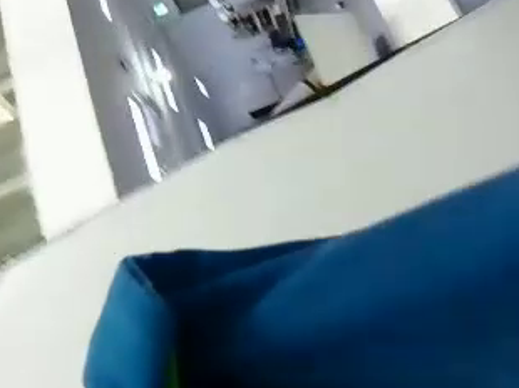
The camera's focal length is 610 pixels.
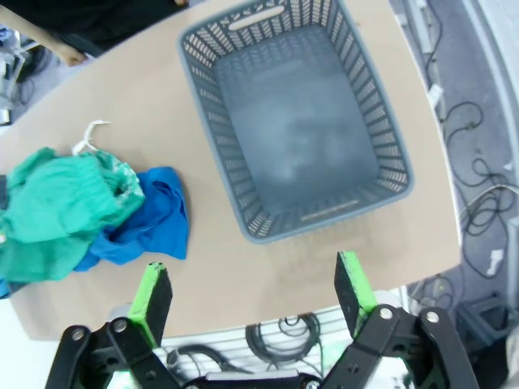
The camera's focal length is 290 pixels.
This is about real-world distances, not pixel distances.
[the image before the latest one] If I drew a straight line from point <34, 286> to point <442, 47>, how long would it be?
91.1 centimetres.

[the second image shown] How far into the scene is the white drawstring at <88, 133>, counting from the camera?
51.0 centimetres.

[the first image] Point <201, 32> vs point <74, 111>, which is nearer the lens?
Point <74, 111>.

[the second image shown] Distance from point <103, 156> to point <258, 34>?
33.5 centimetres.

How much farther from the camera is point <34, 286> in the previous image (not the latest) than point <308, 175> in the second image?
55.5 centimetres.

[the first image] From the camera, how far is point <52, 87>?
284.8 centimetres.

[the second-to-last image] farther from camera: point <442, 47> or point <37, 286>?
Point <442, 47>.

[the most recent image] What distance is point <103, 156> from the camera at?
46.9 centimetres.

